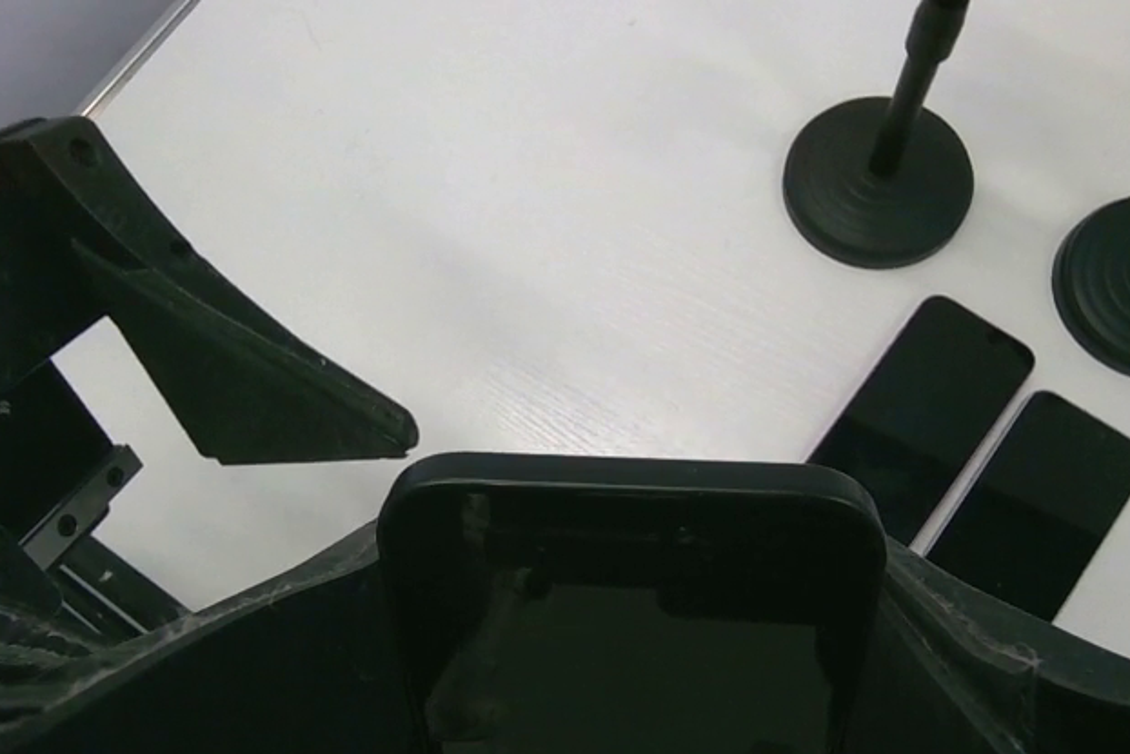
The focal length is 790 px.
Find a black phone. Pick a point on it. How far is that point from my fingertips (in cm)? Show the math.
Where the fingertips would meet: pixel (629, 529), depth ~ 14.9 cm
Black phone: pixel (633, 674), depth ~ 11.3 cm
Forward = object depth - fingertip depth = 11.3 - 14.9 = -3.6 cm
Right of the fingertips ~ 0.1 cm
Down from the fingertips ~ 1.7 cm
Straight-line distance = sqrt(forward**2 + right**2 + down**2) = sqrt((-3.6)**2 + 0.1**2 + 1.7**2) = 4.0 cm
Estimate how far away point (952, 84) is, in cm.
49.4
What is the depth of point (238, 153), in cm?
52.0
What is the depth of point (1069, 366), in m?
0.440
